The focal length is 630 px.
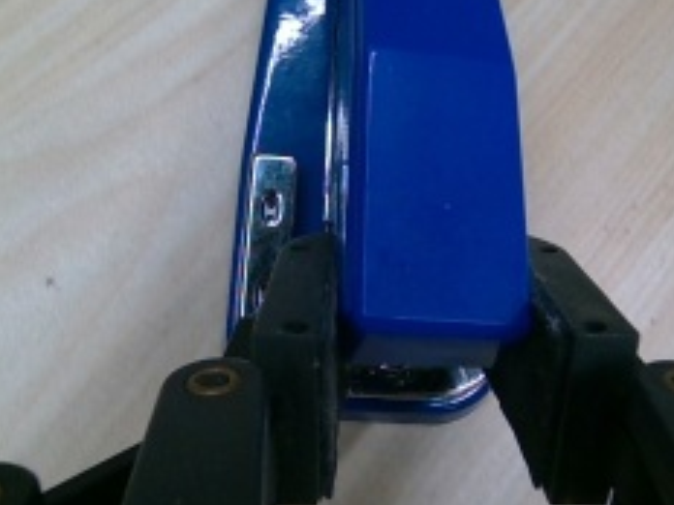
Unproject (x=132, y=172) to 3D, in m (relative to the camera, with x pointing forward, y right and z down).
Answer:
(0.141, -0.044, -0.017)

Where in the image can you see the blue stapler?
(425, 158)

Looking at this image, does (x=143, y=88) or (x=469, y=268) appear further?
(x=143, y=88)

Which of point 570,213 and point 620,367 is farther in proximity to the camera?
point 570,213

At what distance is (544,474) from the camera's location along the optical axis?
8.0 centimetres

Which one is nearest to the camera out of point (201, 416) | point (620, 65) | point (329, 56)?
point (201, 416)

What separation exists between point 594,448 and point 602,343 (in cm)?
1.5

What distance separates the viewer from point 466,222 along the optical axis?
0.087m

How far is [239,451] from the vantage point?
0.063m

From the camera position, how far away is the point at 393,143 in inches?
3.58

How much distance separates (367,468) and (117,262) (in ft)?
0.221

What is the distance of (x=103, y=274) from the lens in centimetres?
13.4

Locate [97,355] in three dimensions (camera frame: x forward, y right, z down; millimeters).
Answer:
(129, -48, 21)

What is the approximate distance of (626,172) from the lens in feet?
0.505

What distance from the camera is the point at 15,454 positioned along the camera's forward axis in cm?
12.3

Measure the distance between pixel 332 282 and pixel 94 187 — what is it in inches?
2.81

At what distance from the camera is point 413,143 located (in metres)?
0.091

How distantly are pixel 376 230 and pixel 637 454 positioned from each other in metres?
0.043
